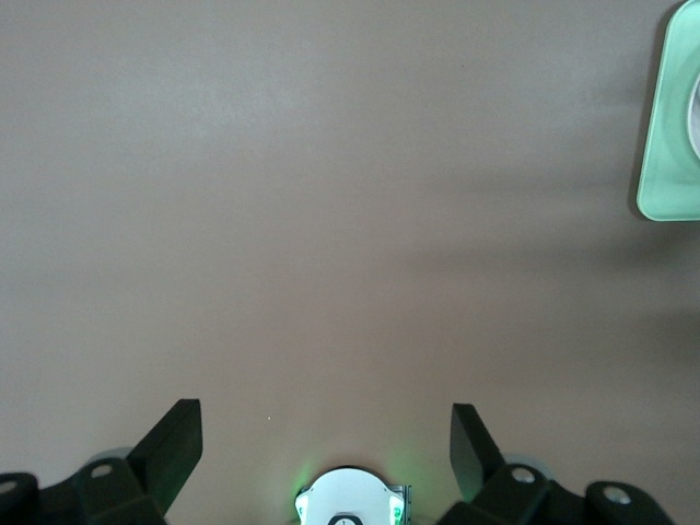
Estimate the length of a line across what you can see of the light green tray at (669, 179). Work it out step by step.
True size: about 24.1 cm
Opposite edges: (668, 24), (668, 220)
Size in the image = 220 - 24 = 196 px
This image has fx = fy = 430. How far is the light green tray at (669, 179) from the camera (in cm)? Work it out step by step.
Distance = focal length * true size / size in the image = 430 * 24.1 / 196 = 52.9 cm
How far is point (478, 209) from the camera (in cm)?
58.2
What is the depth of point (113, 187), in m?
0.59
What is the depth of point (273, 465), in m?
0.72
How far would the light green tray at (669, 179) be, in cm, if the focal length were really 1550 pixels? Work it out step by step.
Distance = focal length * true size / size in the image = 1550 * 24.1 / 196 = 190.6 cm
